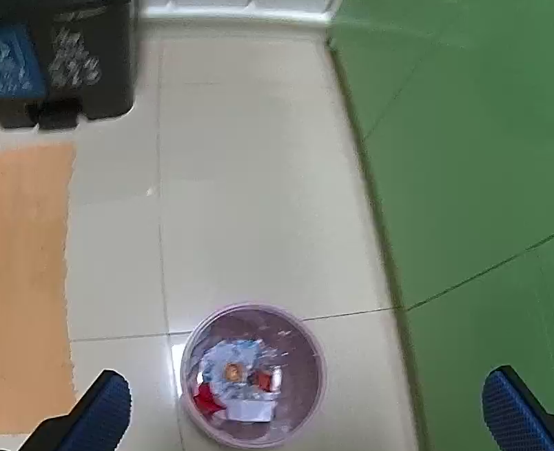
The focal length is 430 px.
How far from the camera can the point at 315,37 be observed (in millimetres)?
1134

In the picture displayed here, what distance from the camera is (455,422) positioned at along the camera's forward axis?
629 mm

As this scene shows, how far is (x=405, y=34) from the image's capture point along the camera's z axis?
2.389ft

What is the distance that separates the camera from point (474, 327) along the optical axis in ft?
1.946

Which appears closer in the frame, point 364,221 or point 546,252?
point 546,252

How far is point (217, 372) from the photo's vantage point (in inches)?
27.00

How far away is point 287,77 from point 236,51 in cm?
15.8

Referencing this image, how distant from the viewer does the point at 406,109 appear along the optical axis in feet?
2.479

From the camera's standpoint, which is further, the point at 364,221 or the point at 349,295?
the point at 364,221

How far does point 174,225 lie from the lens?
2.764ft

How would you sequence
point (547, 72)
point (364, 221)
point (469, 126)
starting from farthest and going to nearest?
point (364, 221), point (469, 126), point (547, 72)

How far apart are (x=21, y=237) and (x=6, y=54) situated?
14.52 inches

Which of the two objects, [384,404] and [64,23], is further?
[384,404]

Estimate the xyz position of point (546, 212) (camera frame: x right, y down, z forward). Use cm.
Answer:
(32.9, -2.1, 44.4)

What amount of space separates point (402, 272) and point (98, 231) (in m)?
0.614

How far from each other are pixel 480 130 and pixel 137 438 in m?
0.765

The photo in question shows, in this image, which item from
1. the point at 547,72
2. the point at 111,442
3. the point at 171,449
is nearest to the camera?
the point at 111,442

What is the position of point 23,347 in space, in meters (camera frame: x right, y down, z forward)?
(-0.489, 0.221, 0.681)

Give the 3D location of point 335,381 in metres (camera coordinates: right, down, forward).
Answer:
(0.113, 0.302, 0.780)

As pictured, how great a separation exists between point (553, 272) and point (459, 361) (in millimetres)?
259

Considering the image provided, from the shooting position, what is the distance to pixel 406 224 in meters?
0.791

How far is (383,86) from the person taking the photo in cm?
84.0

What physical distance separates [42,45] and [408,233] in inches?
30.93
